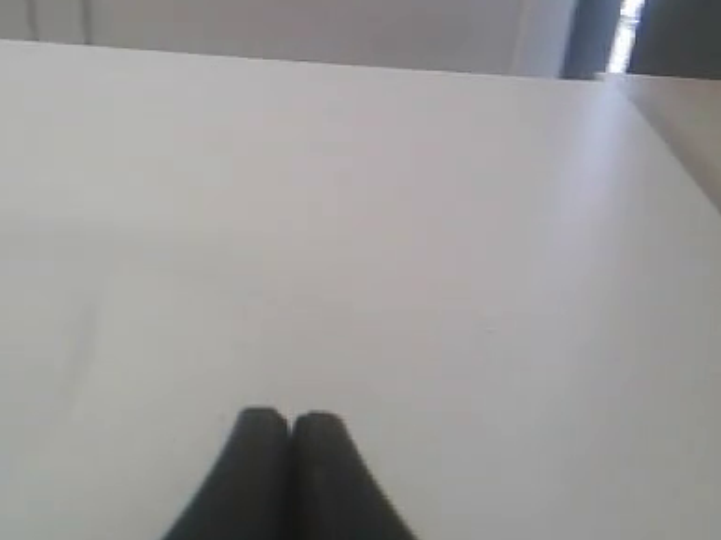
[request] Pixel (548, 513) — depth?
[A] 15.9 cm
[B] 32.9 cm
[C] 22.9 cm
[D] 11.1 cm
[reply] [B]
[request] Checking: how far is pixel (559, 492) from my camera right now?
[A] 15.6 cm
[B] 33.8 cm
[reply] [B]
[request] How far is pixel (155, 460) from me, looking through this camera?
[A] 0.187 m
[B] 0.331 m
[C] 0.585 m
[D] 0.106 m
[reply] [B]
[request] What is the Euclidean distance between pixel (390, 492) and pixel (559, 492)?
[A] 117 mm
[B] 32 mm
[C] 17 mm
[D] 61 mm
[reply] [D]
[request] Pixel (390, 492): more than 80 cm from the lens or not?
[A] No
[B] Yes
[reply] [A]
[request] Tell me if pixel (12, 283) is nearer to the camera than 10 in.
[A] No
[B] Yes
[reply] [A]
